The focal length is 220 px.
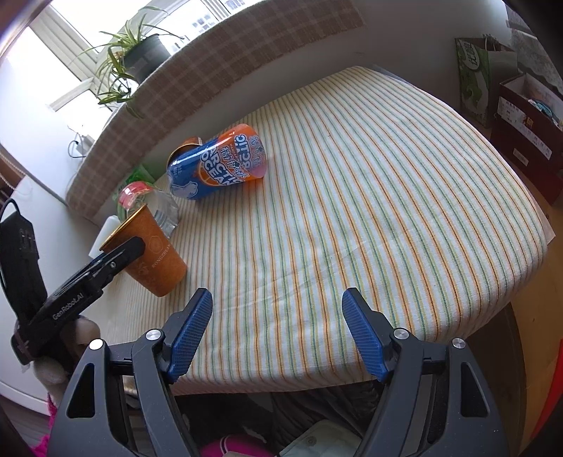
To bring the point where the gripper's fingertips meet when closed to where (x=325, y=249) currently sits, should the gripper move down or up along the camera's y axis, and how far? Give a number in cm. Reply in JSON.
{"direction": "up", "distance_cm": 2.5}

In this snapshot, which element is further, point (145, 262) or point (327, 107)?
point (327, 107)

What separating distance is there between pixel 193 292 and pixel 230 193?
12.5 centimetres

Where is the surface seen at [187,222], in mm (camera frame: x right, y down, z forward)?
(-122, -15, 276)

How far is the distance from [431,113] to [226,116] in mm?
378

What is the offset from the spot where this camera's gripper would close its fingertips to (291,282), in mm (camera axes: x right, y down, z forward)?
(9, 0, 33)

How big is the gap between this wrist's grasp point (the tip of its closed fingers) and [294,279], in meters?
0.04

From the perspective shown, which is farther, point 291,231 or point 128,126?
point 128,126

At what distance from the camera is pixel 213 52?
0.28 m

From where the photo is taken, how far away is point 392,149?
0.565 ft

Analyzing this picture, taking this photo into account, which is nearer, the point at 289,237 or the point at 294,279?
the point at 294,279

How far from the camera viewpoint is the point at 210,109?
14.86 inches

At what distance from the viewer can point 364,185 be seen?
171mm

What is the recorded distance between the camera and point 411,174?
0.15 meters

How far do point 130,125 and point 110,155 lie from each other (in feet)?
0.35

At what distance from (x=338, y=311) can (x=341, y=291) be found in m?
0.01

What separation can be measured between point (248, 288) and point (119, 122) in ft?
1.54

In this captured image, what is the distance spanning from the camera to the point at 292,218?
0.629 feet

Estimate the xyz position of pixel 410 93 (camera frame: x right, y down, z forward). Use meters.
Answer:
(0.169, -0.177, 0.192)

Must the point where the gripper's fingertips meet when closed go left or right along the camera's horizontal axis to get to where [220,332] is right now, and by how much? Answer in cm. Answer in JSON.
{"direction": "left", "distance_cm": 4.9}

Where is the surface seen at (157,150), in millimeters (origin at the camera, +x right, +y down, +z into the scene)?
(-282, -194, 425)

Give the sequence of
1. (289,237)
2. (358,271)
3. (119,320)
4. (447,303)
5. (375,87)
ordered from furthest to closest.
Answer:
(119,320) → (375,87) → (289,237) → (358,271) → (447,303)

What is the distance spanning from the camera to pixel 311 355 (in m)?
0.13

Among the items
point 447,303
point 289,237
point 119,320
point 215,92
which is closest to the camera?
point 447,303

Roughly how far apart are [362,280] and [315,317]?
0.04 meters

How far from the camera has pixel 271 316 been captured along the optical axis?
0.508ft

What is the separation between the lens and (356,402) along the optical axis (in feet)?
0.69
